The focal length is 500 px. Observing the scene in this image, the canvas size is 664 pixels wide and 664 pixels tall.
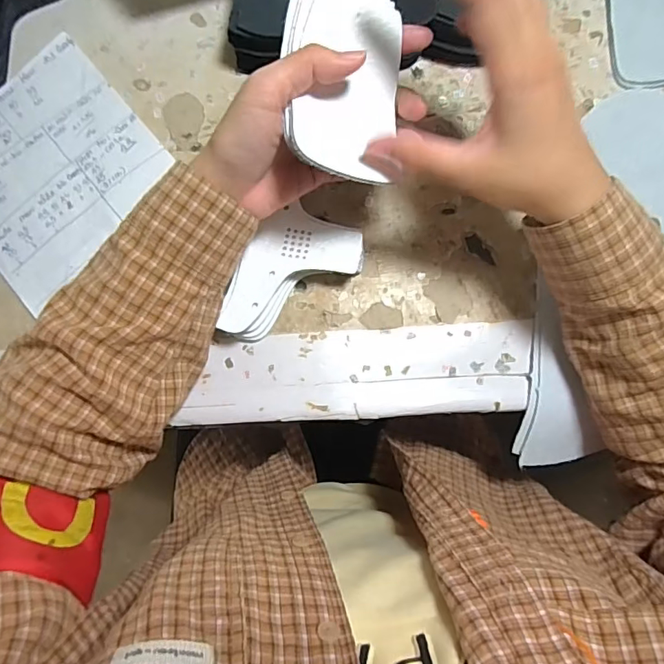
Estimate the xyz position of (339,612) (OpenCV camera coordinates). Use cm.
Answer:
(0.3, 13.4, 23.2)

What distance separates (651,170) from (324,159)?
24.9 centimetres

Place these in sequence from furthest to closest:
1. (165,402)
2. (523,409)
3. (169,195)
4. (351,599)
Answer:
1. (523,409)
2. (165,402)
3. (169,195)
4. (351,599)

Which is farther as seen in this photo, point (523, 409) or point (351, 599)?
point (523, 409)

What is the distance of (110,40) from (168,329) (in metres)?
0.239

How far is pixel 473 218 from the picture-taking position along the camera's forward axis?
0.363m

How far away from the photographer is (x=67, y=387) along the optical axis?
0.278 m

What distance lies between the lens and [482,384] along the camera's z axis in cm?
34.9

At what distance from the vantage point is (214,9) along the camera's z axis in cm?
38.0

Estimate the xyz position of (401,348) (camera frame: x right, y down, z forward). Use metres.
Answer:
(0.048, 0.012, 0.350)

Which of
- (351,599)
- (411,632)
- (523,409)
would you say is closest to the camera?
(411,632)

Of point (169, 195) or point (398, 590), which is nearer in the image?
point (398, 590)

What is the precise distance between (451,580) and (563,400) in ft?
0.541

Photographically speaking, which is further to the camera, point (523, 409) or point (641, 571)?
point (523, 409)

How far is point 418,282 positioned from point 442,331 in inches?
1.52

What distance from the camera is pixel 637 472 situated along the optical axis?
0.329 m

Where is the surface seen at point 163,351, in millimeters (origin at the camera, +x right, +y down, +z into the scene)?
(-103, 12, 302)

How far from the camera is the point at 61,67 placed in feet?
1.214

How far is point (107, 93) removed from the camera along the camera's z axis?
1.207 ft

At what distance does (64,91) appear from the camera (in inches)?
14.54

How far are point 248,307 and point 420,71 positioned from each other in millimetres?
218

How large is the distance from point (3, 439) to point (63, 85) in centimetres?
25.8

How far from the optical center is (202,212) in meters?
0.279
